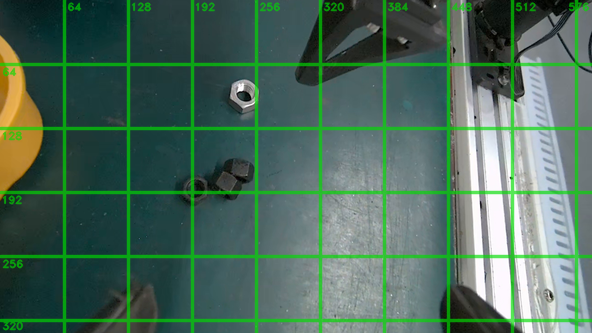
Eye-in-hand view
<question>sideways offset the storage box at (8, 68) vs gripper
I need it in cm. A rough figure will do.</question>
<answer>15 cm to the left</answer>
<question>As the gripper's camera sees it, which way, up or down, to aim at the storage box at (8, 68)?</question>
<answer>up</answer>
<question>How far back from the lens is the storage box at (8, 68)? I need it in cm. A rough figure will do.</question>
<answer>~16 cm</answer>
